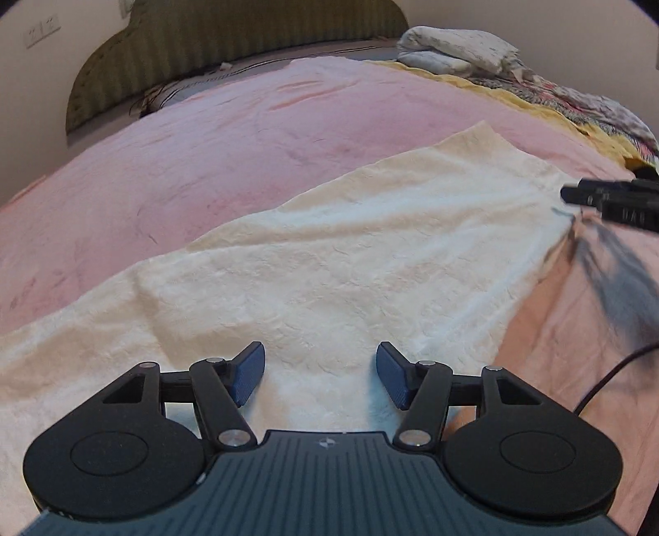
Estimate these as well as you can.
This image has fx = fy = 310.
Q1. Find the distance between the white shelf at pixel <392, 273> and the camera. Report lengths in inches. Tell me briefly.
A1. I don't see a white shelf.

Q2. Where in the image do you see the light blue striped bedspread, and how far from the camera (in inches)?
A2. I don't see a light blue striped bedspread.

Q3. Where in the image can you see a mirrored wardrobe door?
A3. I don't see any mirrored wardrobe door in this image.

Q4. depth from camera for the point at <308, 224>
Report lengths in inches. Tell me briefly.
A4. The depth at the point at <308, 224> is 8.4 inches.

